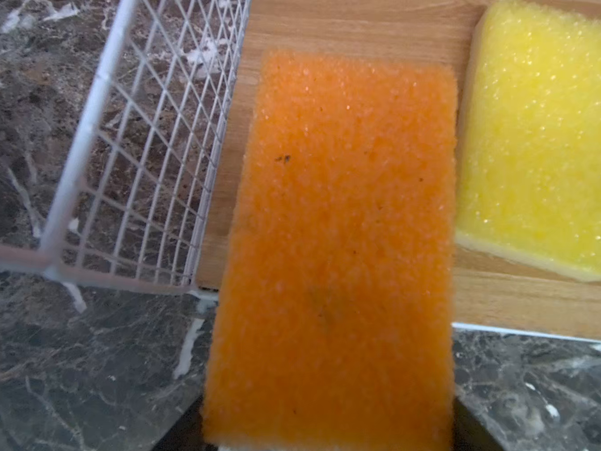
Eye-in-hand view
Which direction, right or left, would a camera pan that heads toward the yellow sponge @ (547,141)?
right
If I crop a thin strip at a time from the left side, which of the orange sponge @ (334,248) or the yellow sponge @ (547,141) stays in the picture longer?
the yellow sponge
